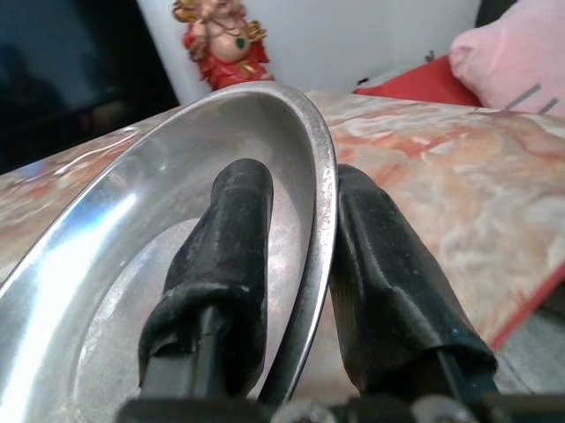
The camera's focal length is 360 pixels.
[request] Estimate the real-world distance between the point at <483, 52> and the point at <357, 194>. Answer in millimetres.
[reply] 969
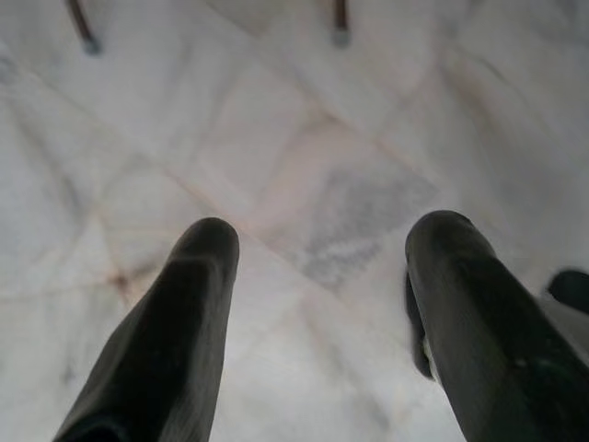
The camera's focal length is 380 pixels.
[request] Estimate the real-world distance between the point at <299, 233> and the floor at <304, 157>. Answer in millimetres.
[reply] 124
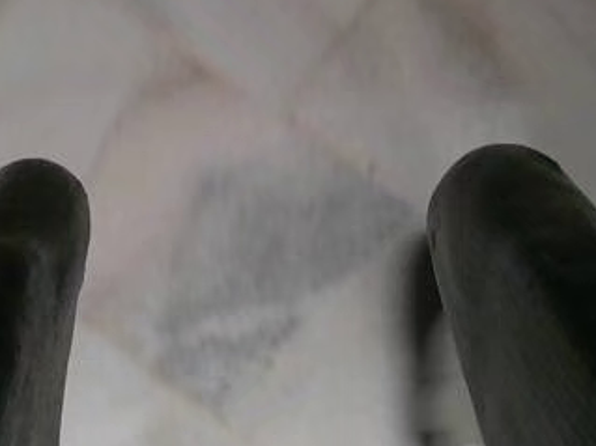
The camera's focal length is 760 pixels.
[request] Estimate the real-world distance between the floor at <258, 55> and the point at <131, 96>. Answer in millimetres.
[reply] 110
